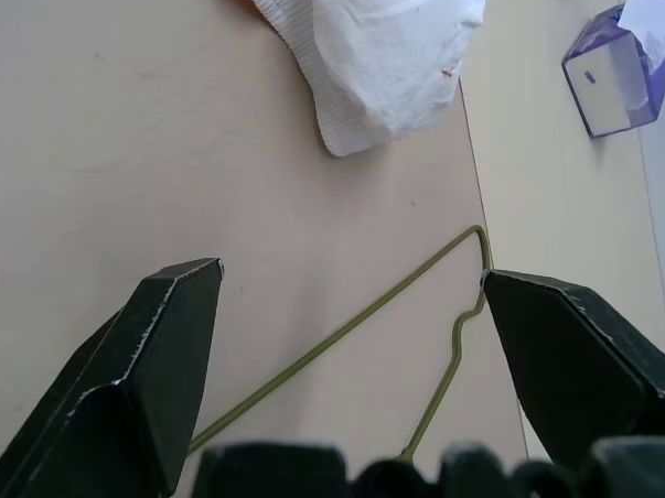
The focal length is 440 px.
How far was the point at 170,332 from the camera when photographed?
0.069 meters

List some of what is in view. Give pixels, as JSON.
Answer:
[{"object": "wire hanger", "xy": [376, 305]}]

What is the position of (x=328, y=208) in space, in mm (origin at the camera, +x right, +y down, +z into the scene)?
(-2, -17, 182)

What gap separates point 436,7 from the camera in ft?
0.485

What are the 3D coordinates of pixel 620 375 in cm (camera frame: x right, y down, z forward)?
(4.0, 1.8, 6.1)

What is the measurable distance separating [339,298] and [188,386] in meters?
0.107

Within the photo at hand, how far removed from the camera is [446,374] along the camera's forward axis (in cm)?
21.8

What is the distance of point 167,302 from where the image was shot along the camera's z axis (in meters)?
0.069

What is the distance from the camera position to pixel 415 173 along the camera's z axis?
22.4 centimetres

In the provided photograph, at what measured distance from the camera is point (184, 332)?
0.075 m

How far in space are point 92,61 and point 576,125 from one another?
397mm

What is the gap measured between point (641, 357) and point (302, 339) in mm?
117

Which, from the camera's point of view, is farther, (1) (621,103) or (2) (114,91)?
(1) (621,103)

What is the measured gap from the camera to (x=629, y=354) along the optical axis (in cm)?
6.2

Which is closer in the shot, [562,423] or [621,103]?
[562,423]

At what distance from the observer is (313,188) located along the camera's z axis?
0.584 ft

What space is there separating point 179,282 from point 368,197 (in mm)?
135

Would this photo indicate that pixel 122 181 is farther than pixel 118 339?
Yes
